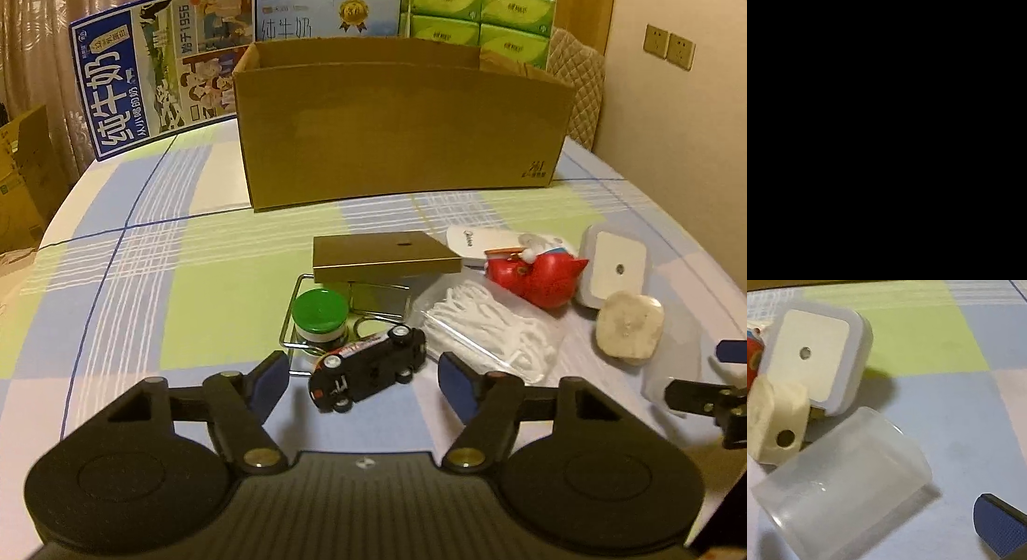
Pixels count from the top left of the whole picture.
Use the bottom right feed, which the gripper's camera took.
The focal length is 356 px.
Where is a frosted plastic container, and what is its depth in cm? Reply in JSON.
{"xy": [846, 491], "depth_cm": 16.0}
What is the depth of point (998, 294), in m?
0.318
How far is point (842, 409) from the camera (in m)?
0.199
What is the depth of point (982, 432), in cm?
20.3
